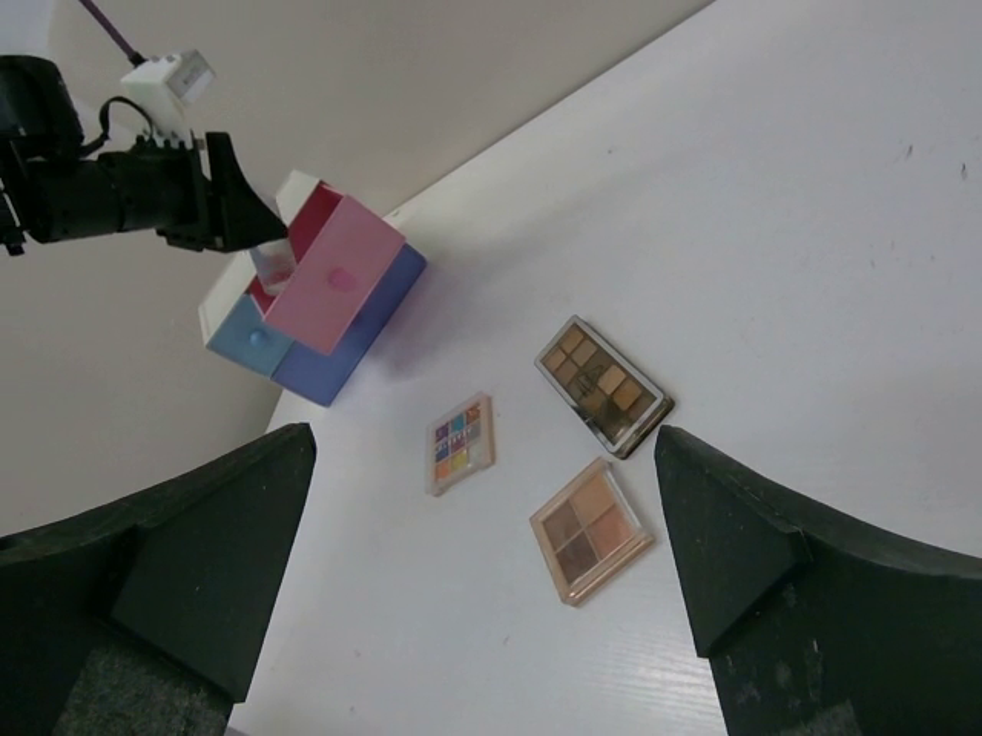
the multicoloured palette at <462, 436> distance along gripper axis:
20.4 cm
forward gap from fingertips along the tool axis to the tan palette at <588, 529>:
8.1 cm
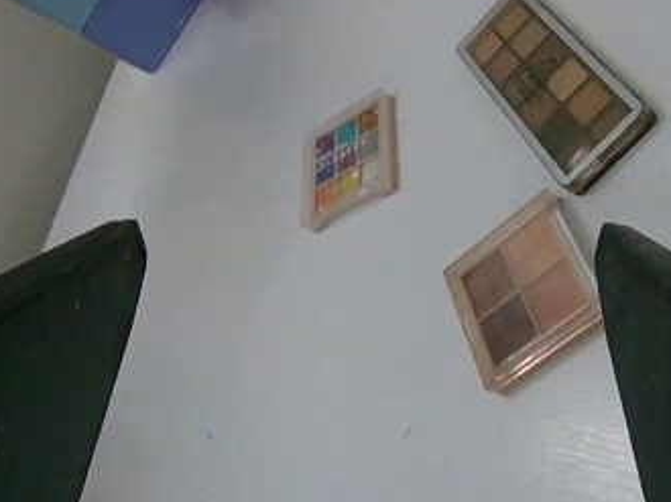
the small multicoloured palette at <352, 147> distance along gripper axis:
23.4 cm
forward gap from fingertips along the tool axis to the square tan palette at <525, 297>:
9.3 cm
